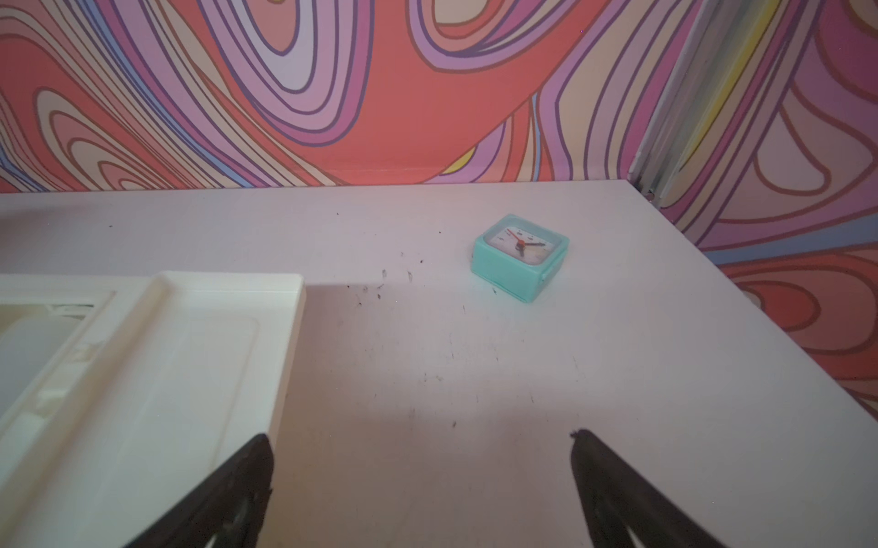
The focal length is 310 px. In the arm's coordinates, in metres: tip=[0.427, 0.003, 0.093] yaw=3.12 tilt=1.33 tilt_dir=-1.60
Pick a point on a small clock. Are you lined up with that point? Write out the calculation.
Small clock: pixel (521, 253)
Going straight down, the gripper lands at: (425, 527)
Gap right in the picture ≈ 0.077 m
Gap up in the picture ≈ 0.165 m
Picture right, in the arm's axes = (cos(yaw), sin(yaw)) = (cos(3.12), sin(3.12)) = (-1.000, 0.022)
Picture up, in the arm's axes = (-sin(yaw), cos(yaw)) = (-0.022, -1.000)
Move = gap right * picture right + gap up * picture up = 0.077 * (-1.000, 0.022) + 0.165 * (-0.022, -1.000) = (-0.081, -0.163) m
Goal = tip + move = (0.427, 0.003) + (-0.081, -0.163) = (0.346, -0.160) m
Length of the move = sqrt((-0.081)^2 + (-0.163)^2) = 0.182 m
Lined up (within 0.02 m)? 0.182 >= 0.02, so no
